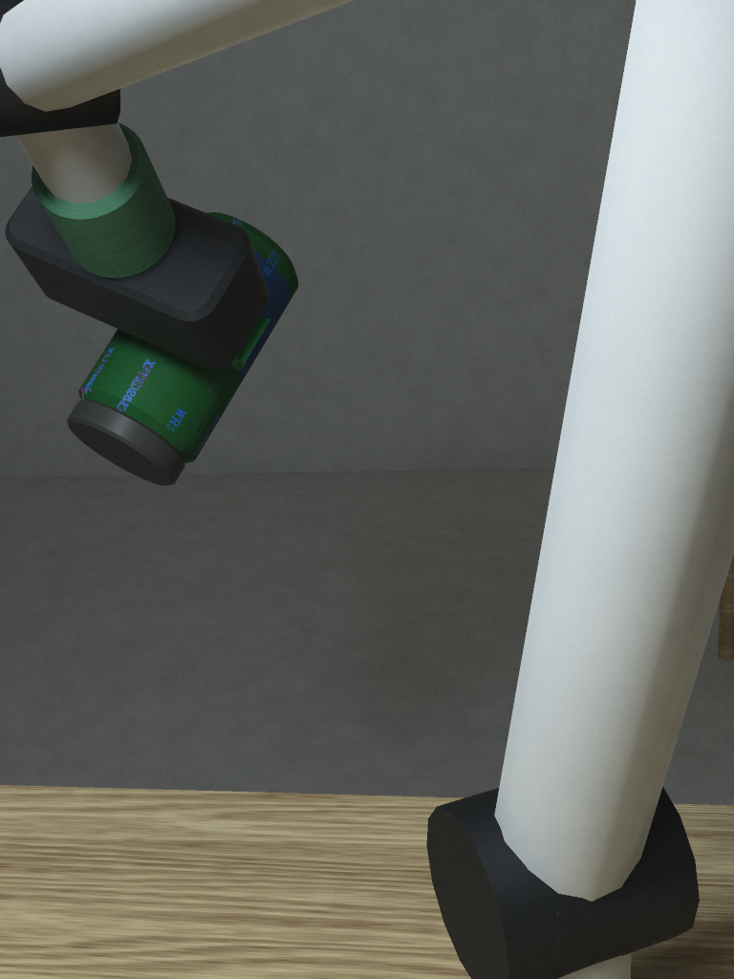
Now find how far the spot at pixel column 366, row 541 is from the spot at pixel column 254, row 564. Give it in millimeters. I get 260 mm.
Camera distance of the spot at pixel column 550, row 682 (millimeters)? Its depth is about 300 mm.
Looking at this photo, would you say the spot at pixel column 93, row 441 is nearer to the camera than the spot at pixel column 366, row 541? Yes
Next: the spot at pixel column 518, row 887 or the spot at pixel column 181, row 309, which is closer to the camera? The spot at pixel column 518, row 887 is in front.
What's the camera's distance to the spot at pixel column 144, row 471 (millimeters)? The spot at pixel column 144, row 471 sits about 742 mm away.
How far is the spot at pixel column 254, row 564 from me, looking through this camera (millimeters)? Somewhere near 2812 mm.
Compute the norm of the vector from the spot at pixel column 550, row 682 to the spot at pixel column 518, row 887. Give it in millimeters. Close to 73 mm.
